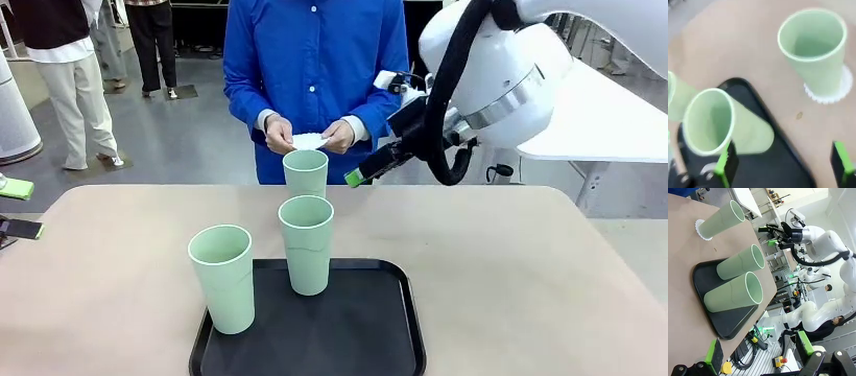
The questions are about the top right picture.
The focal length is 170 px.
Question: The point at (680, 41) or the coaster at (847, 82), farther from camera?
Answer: the point at (680, 41)

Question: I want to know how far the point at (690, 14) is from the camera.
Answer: approximately 100.0 inches

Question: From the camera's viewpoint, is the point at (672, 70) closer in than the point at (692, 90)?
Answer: no

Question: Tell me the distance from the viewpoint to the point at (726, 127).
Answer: approximately 11.9 inches

